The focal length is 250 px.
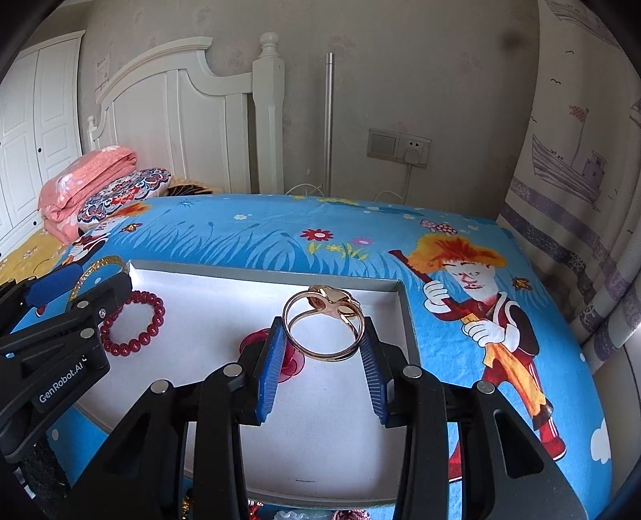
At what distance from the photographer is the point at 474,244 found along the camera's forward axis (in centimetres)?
32.7

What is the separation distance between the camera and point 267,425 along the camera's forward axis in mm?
133

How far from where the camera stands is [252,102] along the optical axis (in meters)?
0.63

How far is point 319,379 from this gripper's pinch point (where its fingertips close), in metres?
0.06

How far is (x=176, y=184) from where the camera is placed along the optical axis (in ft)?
2.59

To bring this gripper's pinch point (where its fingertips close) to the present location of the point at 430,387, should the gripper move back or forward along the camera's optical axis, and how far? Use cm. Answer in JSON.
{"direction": "back", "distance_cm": 6.6}

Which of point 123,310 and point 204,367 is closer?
point 204,367

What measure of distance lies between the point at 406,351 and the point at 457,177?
2.061ft

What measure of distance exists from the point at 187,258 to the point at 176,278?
65mm

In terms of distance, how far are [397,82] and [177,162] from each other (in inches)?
33.83

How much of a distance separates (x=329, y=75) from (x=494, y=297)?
0.59m

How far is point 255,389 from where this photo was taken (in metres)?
0.07

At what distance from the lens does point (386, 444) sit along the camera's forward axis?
0.12 m

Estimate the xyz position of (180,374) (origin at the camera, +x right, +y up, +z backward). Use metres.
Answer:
(-0.110, -0.085, -0.154)

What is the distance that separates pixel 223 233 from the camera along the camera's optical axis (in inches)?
12.78

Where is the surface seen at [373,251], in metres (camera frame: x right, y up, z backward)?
(0.063, 0.017, -0.300)

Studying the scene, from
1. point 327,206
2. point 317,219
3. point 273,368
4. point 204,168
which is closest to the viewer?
point 273,368

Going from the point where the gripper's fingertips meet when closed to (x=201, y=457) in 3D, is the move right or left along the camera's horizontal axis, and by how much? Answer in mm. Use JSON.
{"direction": "left", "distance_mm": 29}

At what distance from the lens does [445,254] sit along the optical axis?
0.976ft

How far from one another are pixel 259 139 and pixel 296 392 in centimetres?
70.8

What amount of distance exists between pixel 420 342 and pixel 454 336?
36mm

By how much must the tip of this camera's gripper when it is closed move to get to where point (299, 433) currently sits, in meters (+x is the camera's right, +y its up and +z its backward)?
(-0.016, -0.071, -0.001)

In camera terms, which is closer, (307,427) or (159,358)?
(307,427)

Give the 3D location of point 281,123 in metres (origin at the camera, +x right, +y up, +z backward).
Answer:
(-0.123, 0.431, -0.659)

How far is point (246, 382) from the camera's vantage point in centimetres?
7.0

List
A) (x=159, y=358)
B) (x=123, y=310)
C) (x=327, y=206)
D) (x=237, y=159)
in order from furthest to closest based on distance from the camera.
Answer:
(x=237, y=159) → (x=327, y=206) → (x=123, y=310) → (x=159, y=358)

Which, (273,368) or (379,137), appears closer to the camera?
(273,368)
